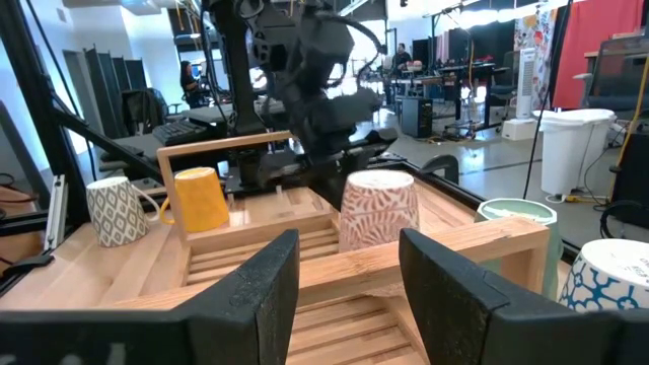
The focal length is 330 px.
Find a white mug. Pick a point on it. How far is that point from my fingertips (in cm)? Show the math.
Where the fingertips would meet: at (354, 240), depth ≈ 10.9 cm
White mug: at (120, 221), depth ≈ 56.0 cm
Forward = object depth - fingertip depth = 56.0 - 10.9 = 45.1 cm
Right of the fingertips ≈ -35.9 cm
Down from the fingertips ≈ 4.6 cm
Distance = √(forward² + right² + down²) = √(45.1² + (-35.9)² + 4.6²) = 57.8 cm
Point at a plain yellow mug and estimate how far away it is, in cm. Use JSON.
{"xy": [204, 206], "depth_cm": 58.6}
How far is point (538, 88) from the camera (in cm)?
412.4
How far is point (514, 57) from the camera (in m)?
4.247
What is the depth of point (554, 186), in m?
2.672
